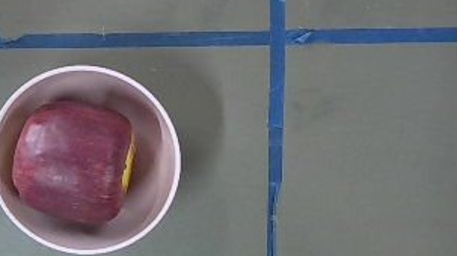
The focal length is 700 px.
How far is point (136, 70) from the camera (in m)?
0.481
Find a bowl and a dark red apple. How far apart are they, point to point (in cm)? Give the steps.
Bowl: at (88, 83), depth ~ 45.9 cm
Dark red apple: at (74, 148), depth ~ 42.5 cm
Difference in the image plane ~ 4.1 cm
Depth difference = 45.9 - 42.5 = 3.4 cm
Total distance = sqrt(difference in the image plane**2 + depth difference**2) = sqrt(4.1**2 + 3.4**2) = 5.3 cm
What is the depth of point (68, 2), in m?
0.475
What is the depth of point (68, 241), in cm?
44.8
